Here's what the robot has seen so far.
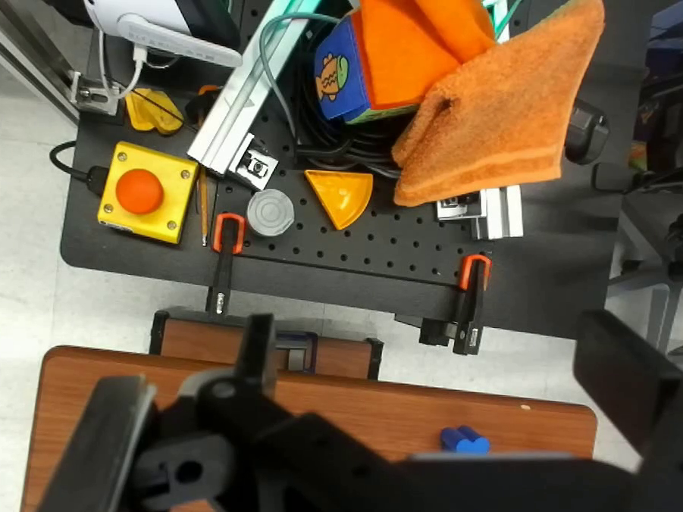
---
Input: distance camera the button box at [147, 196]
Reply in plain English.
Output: I'd say 548mm.
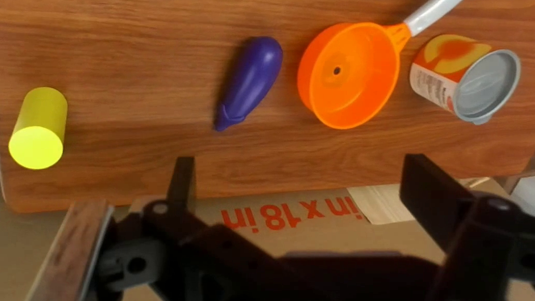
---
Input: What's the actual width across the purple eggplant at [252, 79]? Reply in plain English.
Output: Something like 29mm.
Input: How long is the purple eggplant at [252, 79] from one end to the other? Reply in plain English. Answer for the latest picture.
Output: Looks like 73mm.
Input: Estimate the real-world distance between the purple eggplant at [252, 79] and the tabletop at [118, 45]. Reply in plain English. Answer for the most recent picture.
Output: Roughly 100mm.
